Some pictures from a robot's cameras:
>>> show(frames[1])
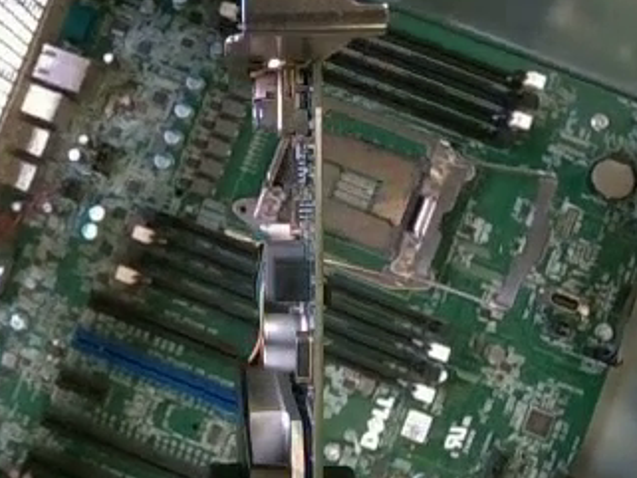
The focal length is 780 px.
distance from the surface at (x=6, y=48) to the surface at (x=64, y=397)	16.9 centimetres
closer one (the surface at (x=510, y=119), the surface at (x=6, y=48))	the surface at (x=6, y=48)
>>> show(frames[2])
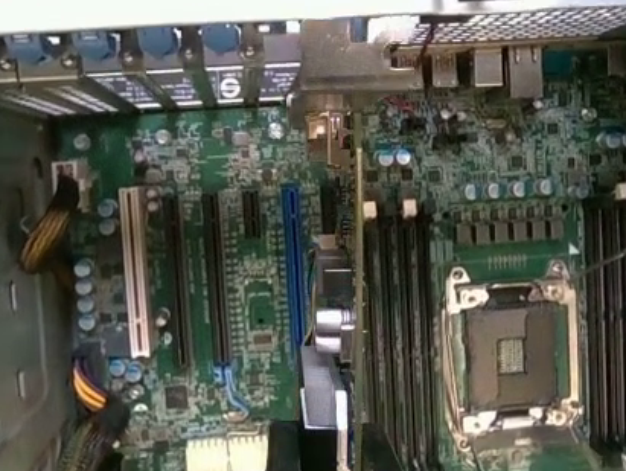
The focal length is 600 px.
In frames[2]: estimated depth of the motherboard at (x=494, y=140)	32.4 centimetres
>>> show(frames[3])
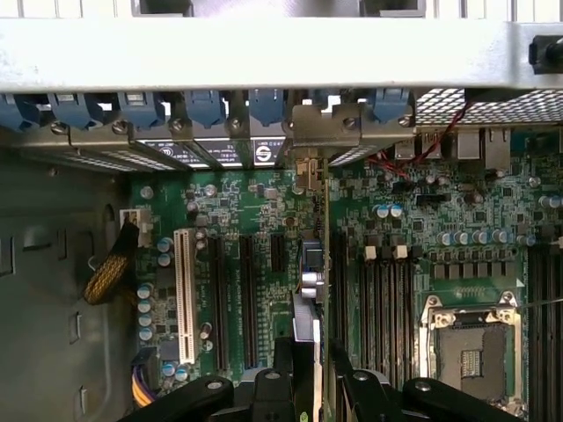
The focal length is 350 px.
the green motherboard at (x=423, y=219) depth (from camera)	24.0 centimetres
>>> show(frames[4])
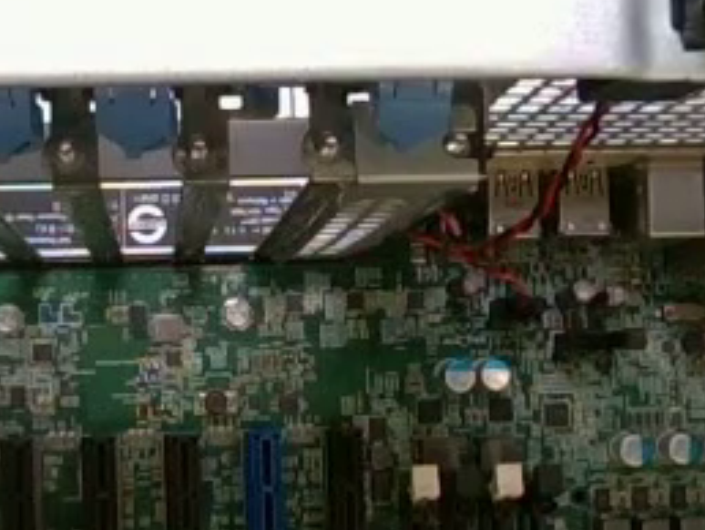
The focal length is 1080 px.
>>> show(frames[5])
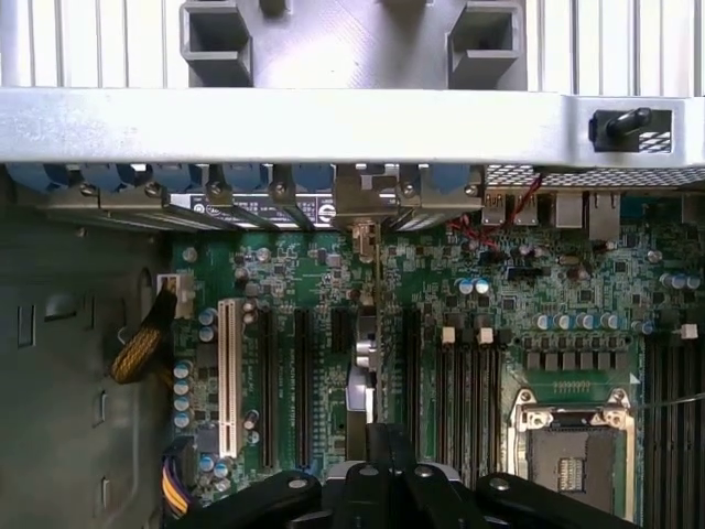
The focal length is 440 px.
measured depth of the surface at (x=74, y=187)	13.4 centimetres
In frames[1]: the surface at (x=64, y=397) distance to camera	37.3 centimetres
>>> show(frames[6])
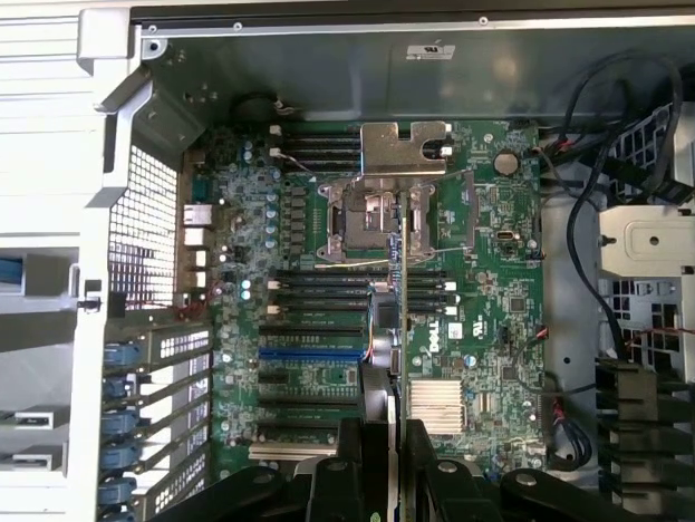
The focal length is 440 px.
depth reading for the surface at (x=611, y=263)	28.8 centimetres
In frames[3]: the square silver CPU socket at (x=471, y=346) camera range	24.3 centimetres
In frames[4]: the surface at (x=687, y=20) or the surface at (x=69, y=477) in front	the surface at (x=687, y=20)
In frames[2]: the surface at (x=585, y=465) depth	34.2 centimetres
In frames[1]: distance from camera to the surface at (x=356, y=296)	37.9 centimetres
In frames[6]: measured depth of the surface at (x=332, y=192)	38.4 centimetres
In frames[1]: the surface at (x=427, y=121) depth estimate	38.5 centimetres
